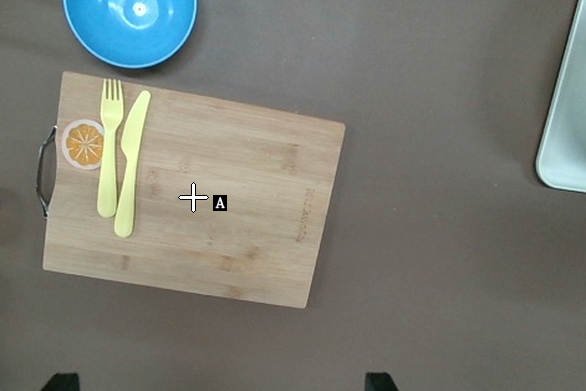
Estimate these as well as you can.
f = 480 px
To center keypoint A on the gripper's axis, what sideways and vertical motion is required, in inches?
left by 2.5, up by 1.2
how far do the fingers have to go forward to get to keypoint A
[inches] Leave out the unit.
16.6
